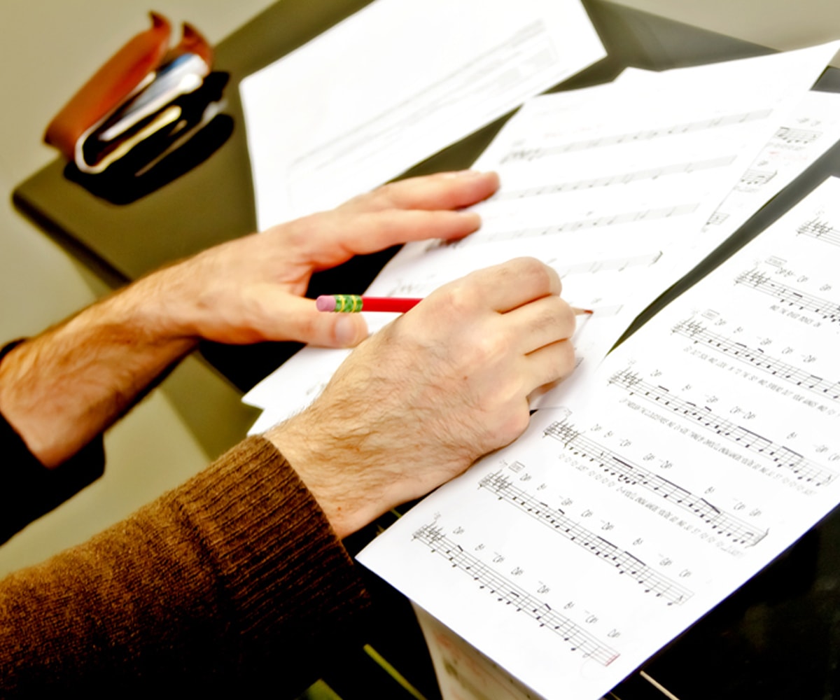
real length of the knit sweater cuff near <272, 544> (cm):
10.3
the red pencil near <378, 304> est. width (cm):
0.7
